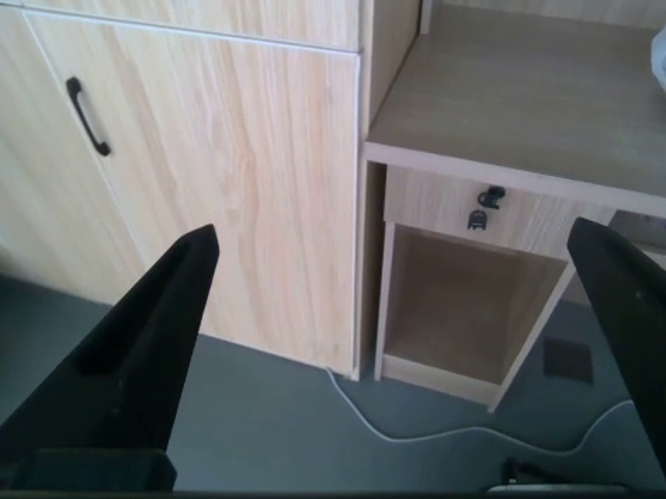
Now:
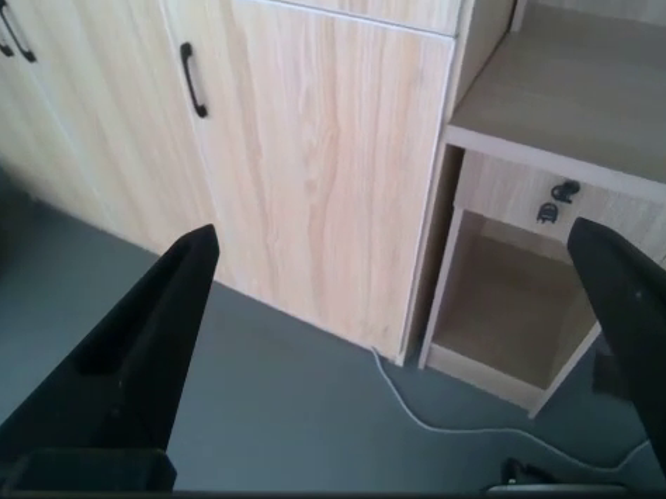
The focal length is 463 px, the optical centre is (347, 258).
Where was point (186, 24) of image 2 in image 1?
[68, 57]
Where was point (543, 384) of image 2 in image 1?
[497, 379]
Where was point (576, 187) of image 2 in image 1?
[501, 192]
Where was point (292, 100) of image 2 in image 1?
[200, 129]
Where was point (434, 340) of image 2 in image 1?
[386, 351]
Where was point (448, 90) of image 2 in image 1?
[361, 107]
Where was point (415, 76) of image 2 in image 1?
[324, 95]
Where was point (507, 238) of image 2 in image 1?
[446, 236]
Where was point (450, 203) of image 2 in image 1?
[380, 218]
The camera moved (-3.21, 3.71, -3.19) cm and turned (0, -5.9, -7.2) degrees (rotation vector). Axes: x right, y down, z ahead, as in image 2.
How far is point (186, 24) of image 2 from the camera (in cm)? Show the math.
Same point in image 1: (68, 57)
Lens distortion: small
With the camera's turn undone = (68, 57) rotated by (0, 5.9, 7.2) degrees = (155, 38)
Parallax in x = 155 - 186 = -31 px
Pixels from centre = 155 - 347 = -192 px
Depth = (focal length * move right - pixels from centre * move ahead) / parallax = (463 * (-3.21) - (-192) * (-3.19)) / (-31) = (-1486.23 - 612.48) / (-31) = -2098.71 / (-31) = 67.7 cm
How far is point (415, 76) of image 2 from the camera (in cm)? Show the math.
Same point in image 1: (324, 95)
Lens distortion: small
With the camera's turn undone = (324, 95) rotated by (0, 5.9, 7.2) degrees = (392, 96)
Parallax in x = 392 - 415 = -23 px
Pixels from centre = 392 - 347 = 45 px
Depth = (focal length * move right - pixels from centre * move ahead) / parallax = (463 * (-3.21) - 45 * (-3.19)) / (-23) = (-1486.23 - (-143.55)) / (-23) = -1342.68 / (-23) = 58.4 cm
